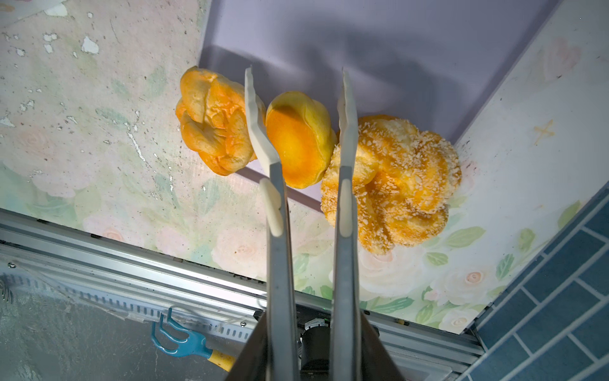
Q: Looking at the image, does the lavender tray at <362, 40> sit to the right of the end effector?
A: Yes.
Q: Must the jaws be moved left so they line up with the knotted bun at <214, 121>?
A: Yes.
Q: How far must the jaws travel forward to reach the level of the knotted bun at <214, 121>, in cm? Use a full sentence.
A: Ignoring sideways offset, the knotted bun at <214, 121> is ahead of the fingertips along the gripper's axis by 14.5 cm.
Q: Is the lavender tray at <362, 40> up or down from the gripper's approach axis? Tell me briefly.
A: Go up.
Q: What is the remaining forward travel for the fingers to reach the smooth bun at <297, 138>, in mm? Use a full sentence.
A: Projected onto the approach axis, the distance from the fingertips to the smooth bun at <297, 138> comes to 128 mm.
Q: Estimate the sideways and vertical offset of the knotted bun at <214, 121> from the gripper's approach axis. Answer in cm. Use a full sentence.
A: It's 8.5 cm left and 5.9 cm up in the gripper's frame.
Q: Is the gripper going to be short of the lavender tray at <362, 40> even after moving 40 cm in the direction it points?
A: No.
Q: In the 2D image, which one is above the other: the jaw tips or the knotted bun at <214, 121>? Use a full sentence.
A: In the 2D image, the knotted bun at <214, 121> is above the jaw tips.
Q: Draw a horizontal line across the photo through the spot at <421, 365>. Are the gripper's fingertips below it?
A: No.
